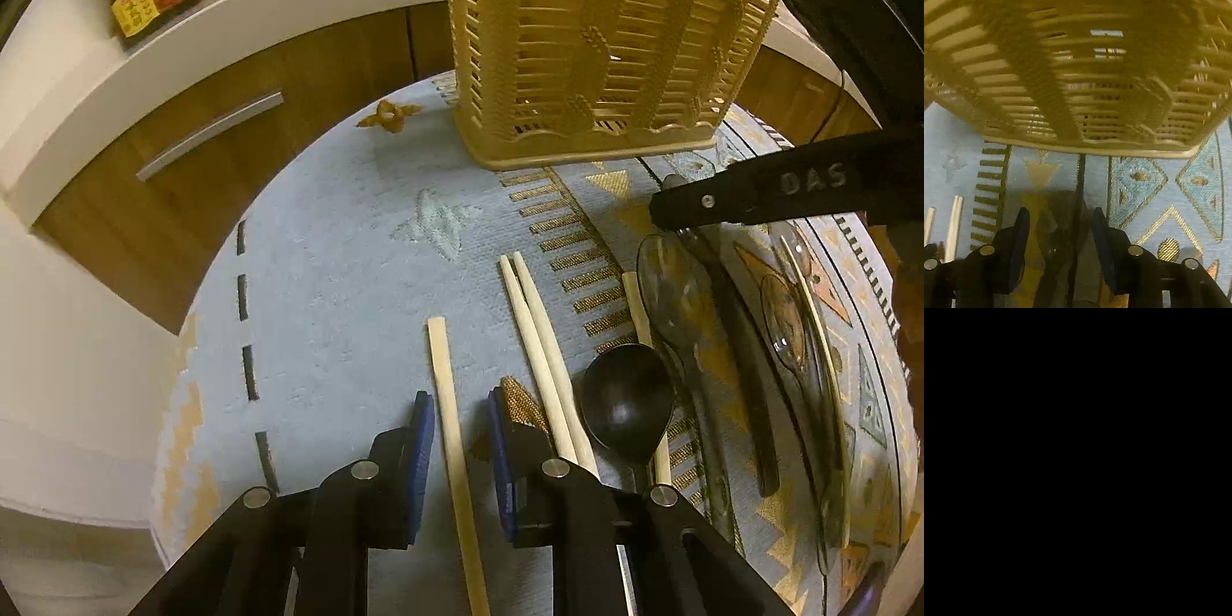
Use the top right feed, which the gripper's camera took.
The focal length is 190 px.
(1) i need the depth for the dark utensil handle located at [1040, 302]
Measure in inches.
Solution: Roughly 4.3 inches
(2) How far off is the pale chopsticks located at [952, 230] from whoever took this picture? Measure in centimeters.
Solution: Roughly 13.8 centimeters
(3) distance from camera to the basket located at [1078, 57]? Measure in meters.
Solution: Roughly 0.055 meters
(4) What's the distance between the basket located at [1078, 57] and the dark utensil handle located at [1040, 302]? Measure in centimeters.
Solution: Roughly 15.2 centimeters
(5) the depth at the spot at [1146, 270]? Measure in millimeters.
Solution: Roughly 69 millimeters
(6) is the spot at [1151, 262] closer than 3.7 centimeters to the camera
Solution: No
